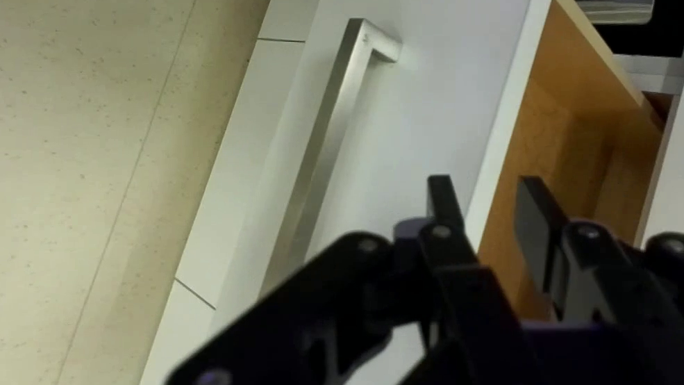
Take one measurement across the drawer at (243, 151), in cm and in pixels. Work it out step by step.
Actual size: about 47.3 cm
Edge pixels: (195, 291), (281, 42)
Apparent size = sqrt((281 - 195)^2 + (291 - 42)^2) = 263 px
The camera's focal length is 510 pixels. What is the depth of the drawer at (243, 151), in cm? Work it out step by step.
Distance = focal length * actual size / apparent size = 510 * 47.3 / 263 = 91.7 cm
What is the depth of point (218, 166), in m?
0.950
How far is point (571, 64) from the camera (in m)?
0.424
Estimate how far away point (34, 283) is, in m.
0.835
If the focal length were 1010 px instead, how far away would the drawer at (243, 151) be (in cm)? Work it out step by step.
Distance = focal length * actual size / apparent size = 1010 * 47.3 / 263 = 181.6 cm
